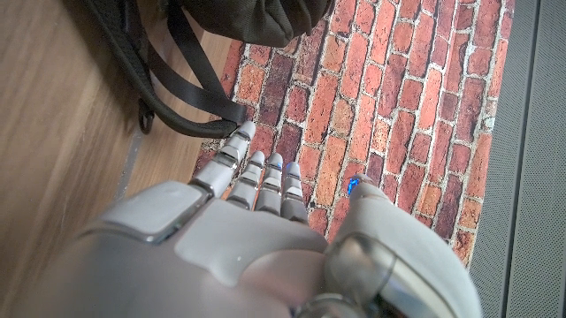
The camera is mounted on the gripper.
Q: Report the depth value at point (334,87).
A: 56.2 cm.
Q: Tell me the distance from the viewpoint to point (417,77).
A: 61.3 cm.
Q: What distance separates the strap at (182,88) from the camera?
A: 23.9 cm.
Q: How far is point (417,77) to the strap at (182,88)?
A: 67.5 cm.
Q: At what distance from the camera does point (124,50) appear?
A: 15.5 cm.
